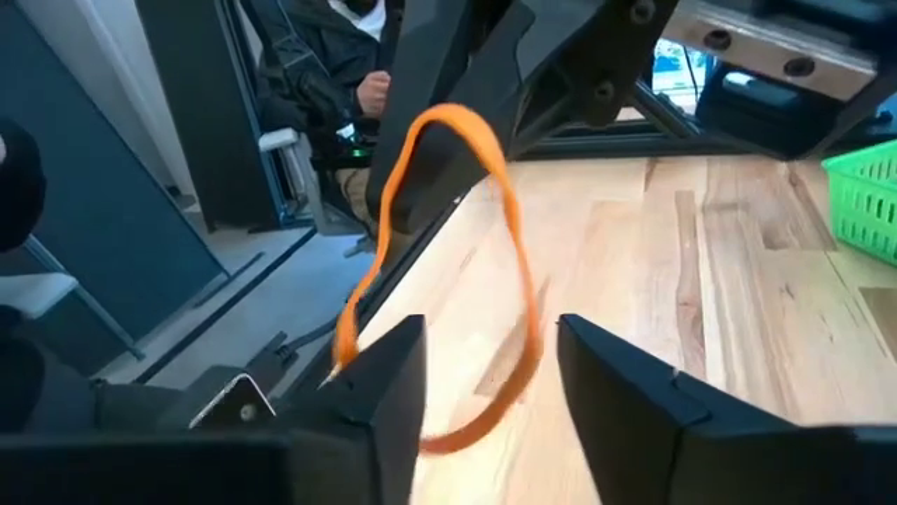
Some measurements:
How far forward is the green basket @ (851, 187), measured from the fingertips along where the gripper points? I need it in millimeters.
about 199 mm
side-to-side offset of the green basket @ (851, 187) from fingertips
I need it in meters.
right 0.251 m
